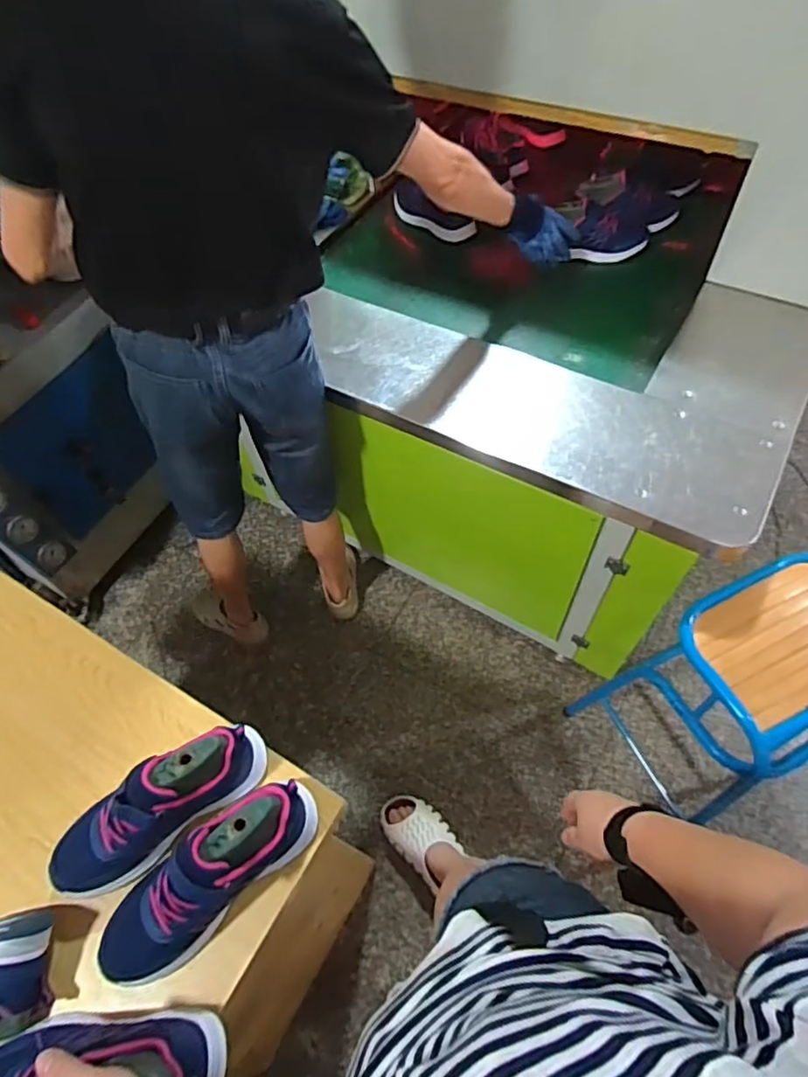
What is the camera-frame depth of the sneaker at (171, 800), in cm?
63.2
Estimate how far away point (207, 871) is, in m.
0.559
